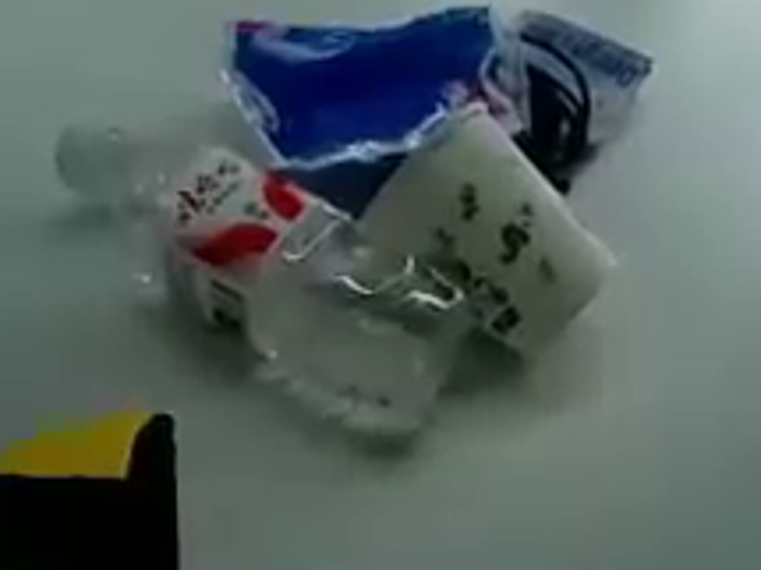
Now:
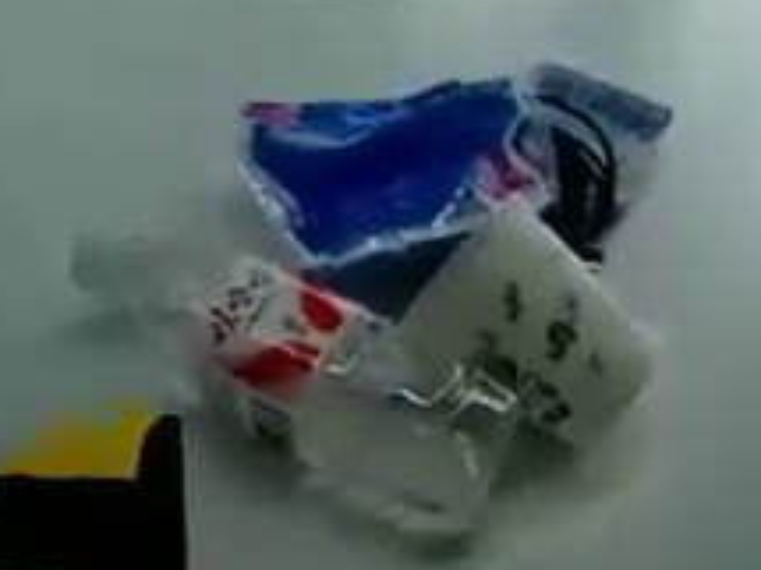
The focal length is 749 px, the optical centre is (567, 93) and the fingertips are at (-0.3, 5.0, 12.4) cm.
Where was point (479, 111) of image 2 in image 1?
[457, 38]
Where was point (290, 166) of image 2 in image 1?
[270, 74]
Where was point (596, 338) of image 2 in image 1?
[548, 245]
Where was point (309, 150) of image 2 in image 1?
[289, 60]
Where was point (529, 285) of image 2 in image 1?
[485, 187]
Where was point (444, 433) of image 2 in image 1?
[394, 331]
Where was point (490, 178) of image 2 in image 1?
[461, 98]
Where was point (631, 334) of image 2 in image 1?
[585, 248]
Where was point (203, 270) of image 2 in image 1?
[176, 162]
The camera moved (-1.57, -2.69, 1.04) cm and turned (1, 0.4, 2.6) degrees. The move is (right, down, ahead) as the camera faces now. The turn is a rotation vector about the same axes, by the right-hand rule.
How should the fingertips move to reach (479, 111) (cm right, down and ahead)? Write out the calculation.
Same point in image 1: (457, 38)
Lens distortion: small
Corrected for the turn = (457, 38) rotated by (-1, -0.4, -2.6) degrees = (450, 56)
Parallax in y = 56 − 111 = -55 px
Pixels from centre = 56 − 93 = -37 px
Depth = (focal length × move down − pixels from centre × move ahead) ÷ parallax = (749 × (-2.69) − (-37) × 1.04) ÷ (-55) = (-2014.81 − (-38.48)) ÷ (-55) = -1976.33 ÷ (-55) = 35.9 cm
Right of the camera = (x − centre x) × depth ÷ focal length = (479 − 567) × 35.9 ÷ 749 = -4.2 cm
Down from the camera = (y − centre y) × depth ÷ focal length = (111 − 93) × 35.9 ÷ 749 = 0.9 cm
From the fingertips = (right, down, depth) − fingertips = (-4.2, 0.9, 35.9) − (-0.3, 5.0, 12.4) = (-3.9, -4.1, 23.5) cm
Between the fingers? no
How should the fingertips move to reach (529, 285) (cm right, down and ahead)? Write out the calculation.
Same point in image 1: (485, 187)
Lens distortion: small
Corrected for the turn = (485, 187) rotated by (-1, -0.4, -2.6) degrees = (484, 204)
Parallax in y = 204 − 285 = -81 px
Pixels from centre = 204 − 93 = 111 px
Depth = (focal length × move down − pixels from centre × move ahead) ÷ parallax = (749 × (-2.69) − 111 × 1.04) ÷ (-81) = (-2014.81 − 115.44) ÷ (-81) = -2130.25 ÷ (-81) = 26.3 cm
Right of the camera ≈ -1.4 cm
Down from the camera ≈ 6.9 cm
From the fingertips = (right, down, depth) − fingertips = (-1.4, 6.9, 26.3) − (-0.3, 5.0, 12.4) = (-1.1, 1.9, 13.9) cm
Between the fingers? no
